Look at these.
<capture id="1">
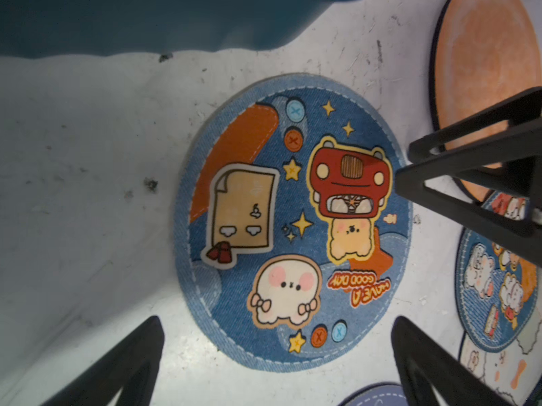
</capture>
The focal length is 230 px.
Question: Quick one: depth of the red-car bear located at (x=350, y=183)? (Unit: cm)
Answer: 16.1cm.

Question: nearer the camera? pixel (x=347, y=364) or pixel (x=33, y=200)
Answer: Pixel (x=33, y=200).

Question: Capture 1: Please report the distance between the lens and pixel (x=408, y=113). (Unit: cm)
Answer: 18.1cm.

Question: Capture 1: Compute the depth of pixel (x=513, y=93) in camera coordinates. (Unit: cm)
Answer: 23.5cm.

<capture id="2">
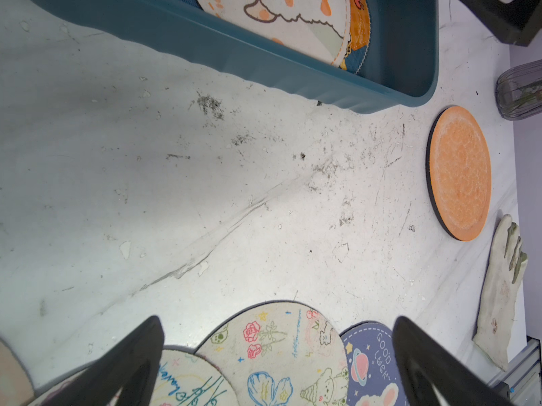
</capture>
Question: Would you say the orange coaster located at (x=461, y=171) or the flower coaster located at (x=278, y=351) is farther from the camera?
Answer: The orange coaster.

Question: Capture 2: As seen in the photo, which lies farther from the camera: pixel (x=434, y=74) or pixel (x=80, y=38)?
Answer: Pixel (x=434, y=74).

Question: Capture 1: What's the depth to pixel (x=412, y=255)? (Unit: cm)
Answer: 19.0cm.

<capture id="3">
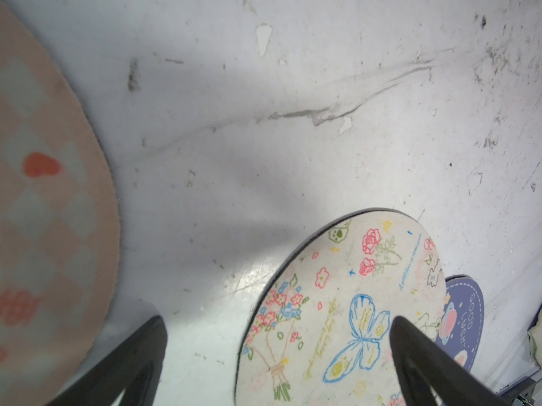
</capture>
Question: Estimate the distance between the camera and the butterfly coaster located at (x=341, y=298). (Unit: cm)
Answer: 14.1cm.

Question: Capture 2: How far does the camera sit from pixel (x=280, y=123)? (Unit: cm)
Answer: 22.4cm.

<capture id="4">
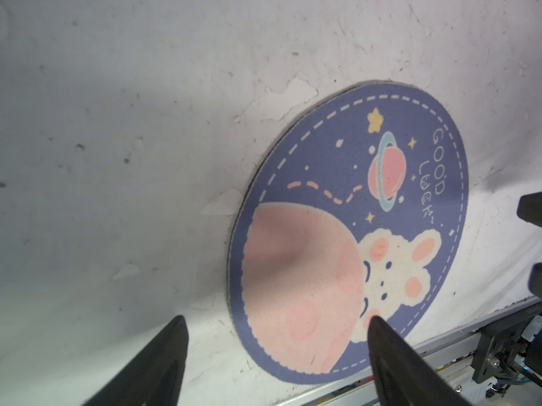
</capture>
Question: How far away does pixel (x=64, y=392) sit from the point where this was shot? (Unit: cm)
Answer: 10.0cm.

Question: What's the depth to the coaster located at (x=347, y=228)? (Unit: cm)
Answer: 13.2cm.

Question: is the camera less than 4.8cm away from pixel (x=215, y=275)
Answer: No.

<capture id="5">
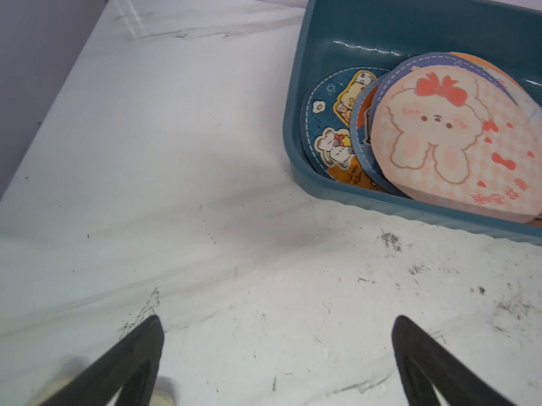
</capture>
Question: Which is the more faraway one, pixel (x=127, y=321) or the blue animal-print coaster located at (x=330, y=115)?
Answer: The blue animal-print coaster located at (x=330, y=115).

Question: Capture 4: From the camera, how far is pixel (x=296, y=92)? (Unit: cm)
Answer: 10.1cm.

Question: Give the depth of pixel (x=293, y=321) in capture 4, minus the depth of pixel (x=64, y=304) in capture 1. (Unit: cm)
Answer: 3.2cm.

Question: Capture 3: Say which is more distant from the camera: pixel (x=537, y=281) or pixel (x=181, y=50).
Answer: Pixel (x=537, y=281).

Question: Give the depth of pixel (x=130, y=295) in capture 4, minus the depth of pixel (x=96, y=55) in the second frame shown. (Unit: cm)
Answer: -6.2cm.

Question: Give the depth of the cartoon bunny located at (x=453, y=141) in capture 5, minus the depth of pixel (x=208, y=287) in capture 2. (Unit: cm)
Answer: 3.3cm.

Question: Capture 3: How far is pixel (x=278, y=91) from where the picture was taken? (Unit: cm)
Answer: 9.9cm.

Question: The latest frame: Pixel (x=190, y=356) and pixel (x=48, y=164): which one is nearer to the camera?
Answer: Pixel (x=190, y=356).

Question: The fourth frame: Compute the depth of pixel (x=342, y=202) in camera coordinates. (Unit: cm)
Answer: 12.5cm.

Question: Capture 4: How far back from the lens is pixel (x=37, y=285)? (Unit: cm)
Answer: 8.7cm.

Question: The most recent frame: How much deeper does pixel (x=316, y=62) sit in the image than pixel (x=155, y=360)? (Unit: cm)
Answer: 19.7cm.

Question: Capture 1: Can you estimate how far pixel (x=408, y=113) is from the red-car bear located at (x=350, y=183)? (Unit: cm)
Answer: 8.1cm.

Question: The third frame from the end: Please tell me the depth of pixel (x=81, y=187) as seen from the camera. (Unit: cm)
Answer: 7.7cm.

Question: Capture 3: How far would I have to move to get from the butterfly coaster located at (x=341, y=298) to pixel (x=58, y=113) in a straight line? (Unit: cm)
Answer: 15.2cm.

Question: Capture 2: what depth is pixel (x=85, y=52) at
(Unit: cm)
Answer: 15.9cm.

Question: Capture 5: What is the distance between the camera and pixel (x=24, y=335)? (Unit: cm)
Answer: 21.2cm.

